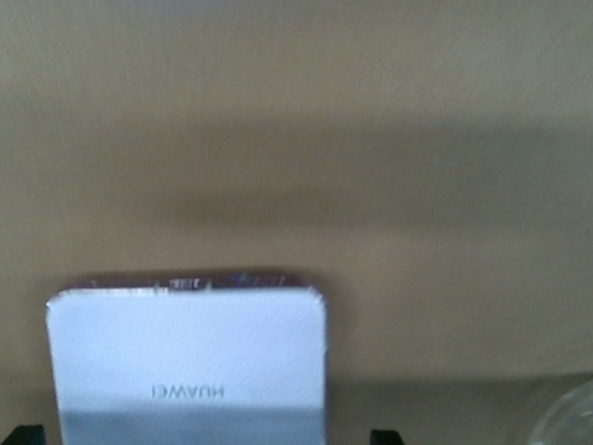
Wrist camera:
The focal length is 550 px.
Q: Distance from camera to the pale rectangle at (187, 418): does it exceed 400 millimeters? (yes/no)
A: no
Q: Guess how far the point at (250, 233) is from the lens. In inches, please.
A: It's about 6.1 inches away.
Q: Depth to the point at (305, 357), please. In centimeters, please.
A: It's about 14.7 centimeters away.
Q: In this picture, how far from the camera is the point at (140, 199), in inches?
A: I'd estimate 5.9 inches.
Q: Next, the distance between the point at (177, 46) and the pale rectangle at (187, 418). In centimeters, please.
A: About 9.9 centimeters, straight-line.
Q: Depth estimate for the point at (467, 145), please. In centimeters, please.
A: 15.8 centimeters.
